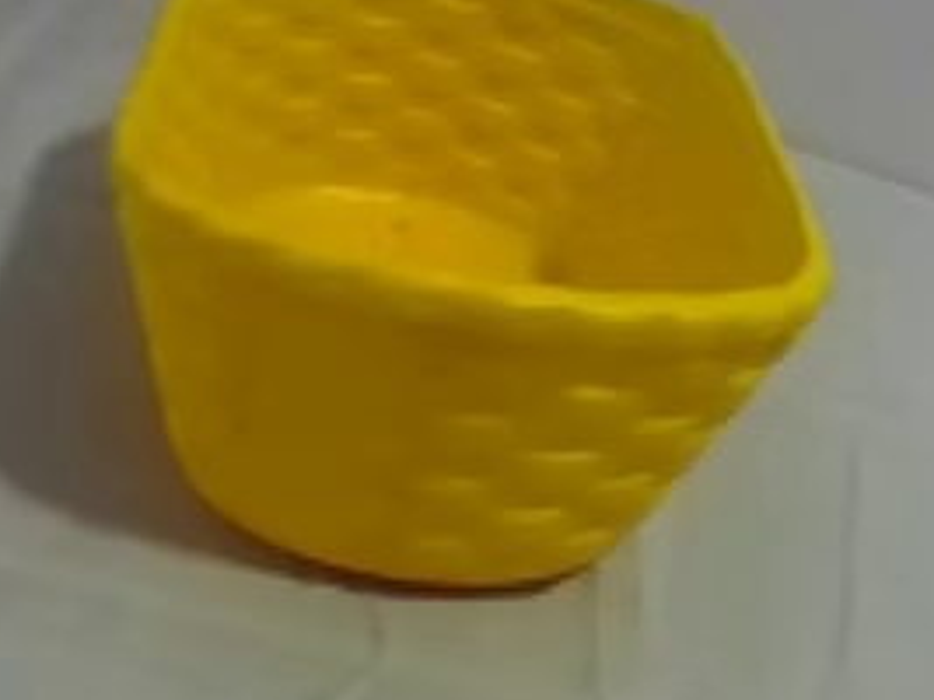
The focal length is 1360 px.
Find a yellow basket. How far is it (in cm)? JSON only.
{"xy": [557, 365], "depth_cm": 31.6}
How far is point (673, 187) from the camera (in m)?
0.459
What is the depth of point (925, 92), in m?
0.675
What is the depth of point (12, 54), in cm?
58.2
